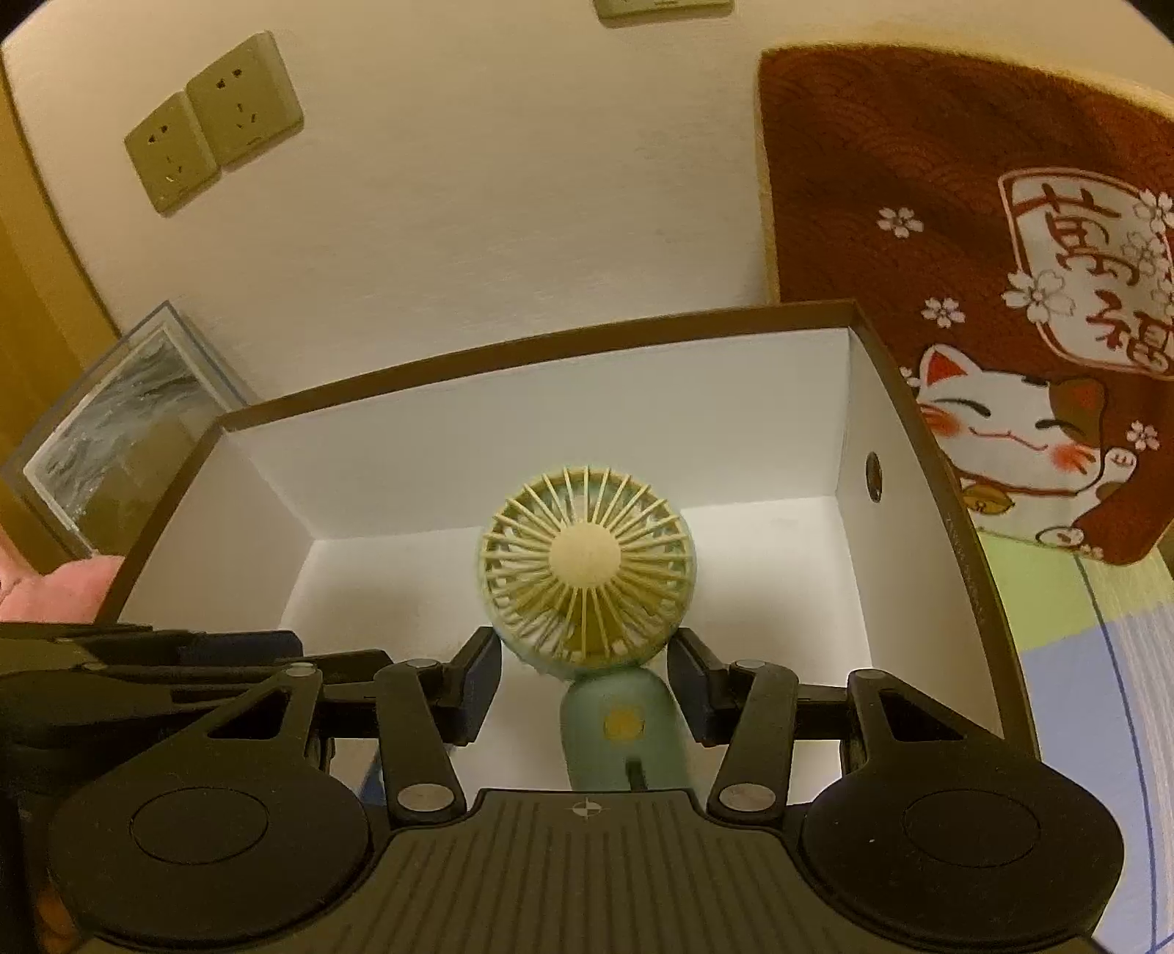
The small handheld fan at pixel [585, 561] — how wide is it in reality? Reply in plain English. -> For the small handheld fan at pixel [585, 561], the width is 2.2 inches.
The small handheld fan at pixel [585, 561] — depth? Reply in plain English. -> The small handheld fan at pixel [585, 561] has a depth from the camera of 5.5 inches.
